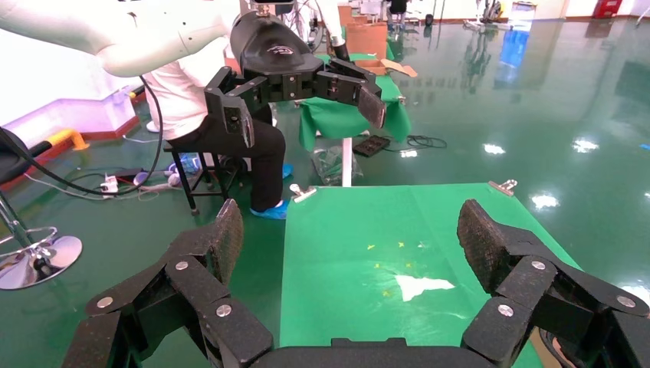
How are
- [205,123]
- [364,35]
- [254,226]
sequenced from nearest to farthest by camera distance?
[205,123], [254,226], [364,35]

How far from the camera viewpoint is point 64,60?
2016mm

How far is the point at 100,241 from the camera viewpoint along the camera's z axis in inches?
58.01

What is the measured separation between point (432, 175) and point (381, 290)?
1409mm

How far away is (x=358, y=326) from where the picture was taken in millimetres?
480

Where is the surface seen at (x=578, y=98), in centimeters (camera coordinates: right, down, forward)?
(200.0, -71.1, 263.6)

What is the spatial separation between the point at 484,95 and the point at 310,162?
168.3cm

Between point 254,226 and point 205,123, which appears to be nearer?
point 205,123

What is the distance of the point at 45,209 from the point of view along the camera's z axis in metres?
1.686

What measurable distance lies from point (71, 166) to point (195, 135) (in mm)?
1462

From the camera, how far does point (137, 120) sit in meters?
2.513

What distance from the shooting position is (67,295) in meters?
1.232

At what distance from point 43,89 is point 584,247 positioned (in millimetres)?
2956

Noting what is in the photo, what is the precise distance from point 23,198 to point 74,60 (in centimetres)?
87.4

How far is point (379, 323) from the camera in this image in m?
0.484

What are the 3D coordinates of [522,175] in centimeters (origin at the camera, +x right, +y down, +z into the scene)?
(105.5, -6.4, 179.6)

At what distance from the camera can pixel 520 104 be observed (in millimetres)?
2583

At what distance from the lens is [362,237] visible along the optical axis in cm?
63.8

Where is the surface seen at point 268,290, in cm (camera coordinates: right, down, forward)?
(-21.7, 38.3, 123.9)

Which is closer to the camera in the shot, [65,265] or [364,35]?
[65,265]

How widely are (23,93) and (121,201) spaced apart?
3.011ft

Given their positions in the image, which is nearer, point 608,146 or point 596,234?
point 596,234

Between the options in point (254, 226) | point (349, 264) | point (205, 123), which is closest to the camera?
point (349, 264)
